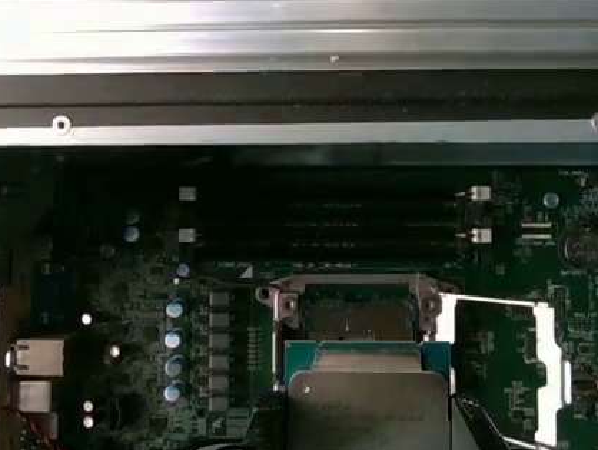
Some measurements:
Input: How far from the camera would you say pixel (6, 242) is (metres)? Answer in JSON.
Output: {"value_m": 0.239}
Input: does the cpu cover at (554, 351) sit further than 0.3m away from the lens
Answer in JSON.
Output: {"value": false}
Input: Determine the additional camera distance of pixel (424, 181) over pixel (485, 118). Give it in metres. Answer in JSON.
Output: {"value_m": 0.147}
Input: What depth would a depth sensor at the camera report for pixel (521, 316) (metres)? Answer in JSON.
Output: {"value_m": 0.283}
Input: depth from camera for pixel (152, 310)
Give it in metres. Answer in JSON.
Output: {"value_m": 0.297}
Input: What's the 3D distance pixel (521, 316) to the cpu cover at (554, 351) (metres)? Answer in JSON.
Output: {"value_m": 0.054}
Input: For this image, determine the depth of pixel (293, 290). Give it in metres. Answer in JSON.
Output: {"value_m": 0.290}
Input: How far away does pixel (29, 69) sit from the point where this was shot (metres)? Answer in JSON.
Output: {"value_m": 0.325}
